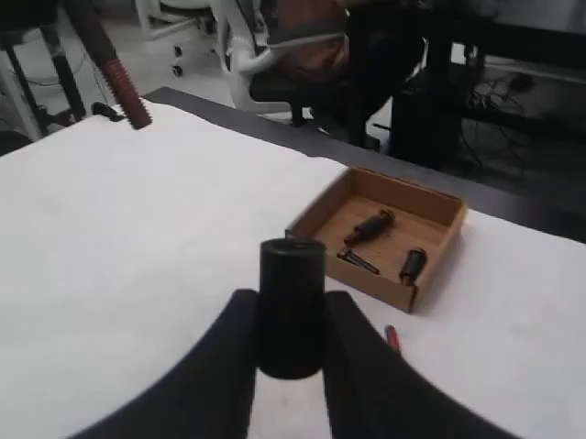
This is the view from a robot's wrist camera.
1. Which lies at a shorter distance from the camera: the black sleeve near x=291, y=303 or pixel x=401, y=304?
The black sleeve near x=291, y=303.
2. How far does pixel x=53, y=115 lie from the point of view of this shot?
Approximately 235.8 cm.
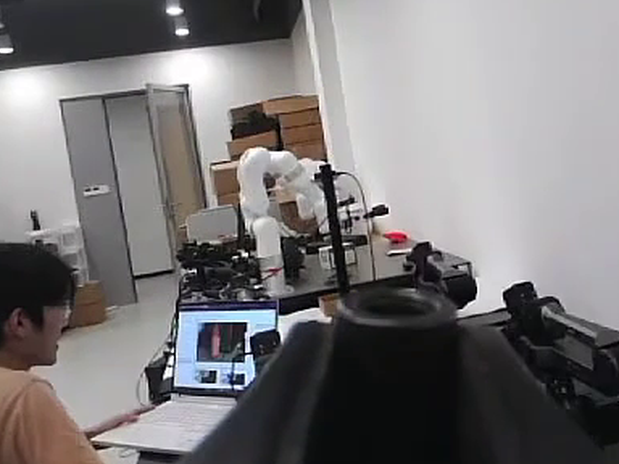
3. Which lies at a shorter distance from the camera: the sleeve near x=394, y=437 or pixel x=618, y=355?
The sleeve near x=394, y=437.
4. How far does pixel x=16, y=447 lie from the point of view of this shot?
Approximately 151.4 cm.
